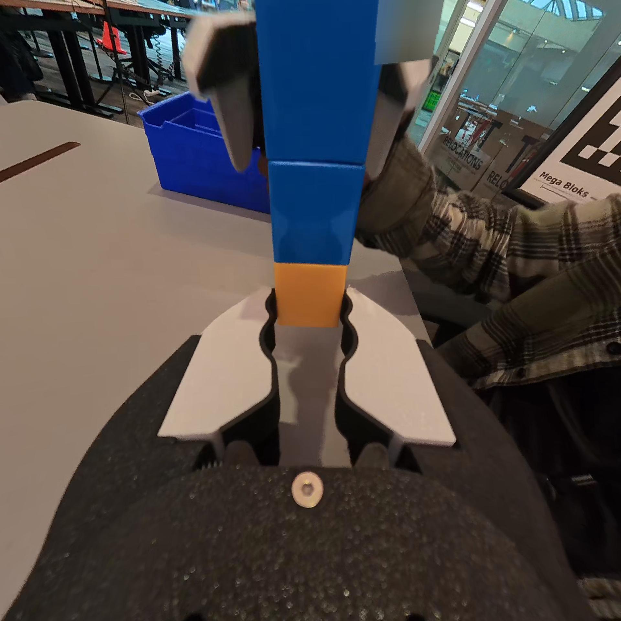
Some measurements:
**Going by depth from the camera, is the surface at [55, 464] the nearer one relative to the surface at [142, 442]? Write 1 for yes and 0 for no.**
0

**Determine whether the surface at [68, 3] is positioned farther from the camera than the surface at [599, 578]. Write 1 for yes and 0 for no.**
1

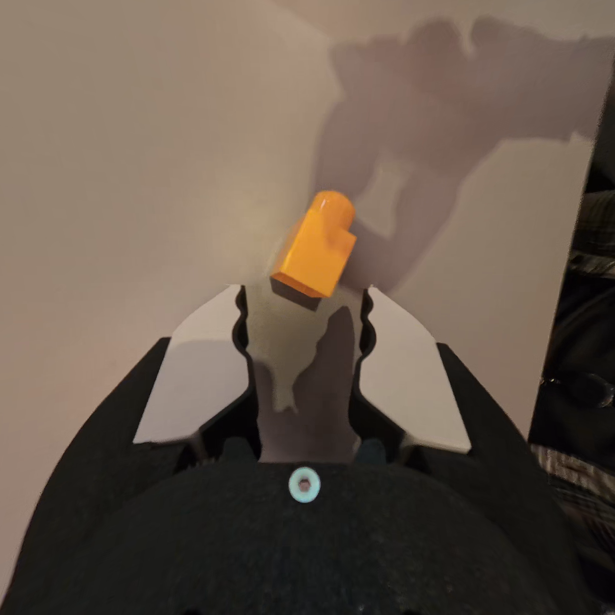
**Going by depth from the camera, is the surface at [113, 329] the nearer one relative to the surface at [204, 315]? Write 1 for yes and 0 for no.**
0

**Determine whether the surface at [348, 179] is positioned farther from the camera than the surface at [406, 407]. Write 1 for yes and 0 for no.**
1

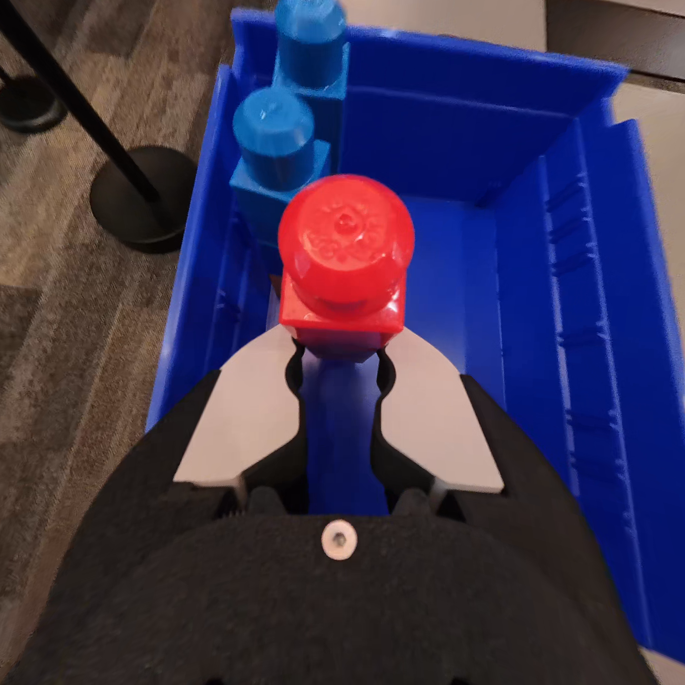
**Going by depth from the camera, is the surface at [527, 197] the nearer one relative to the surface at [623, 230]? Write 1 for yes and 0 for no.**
0

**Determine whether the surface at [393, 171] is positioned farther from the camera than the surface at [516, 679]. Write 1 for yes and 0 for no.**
1

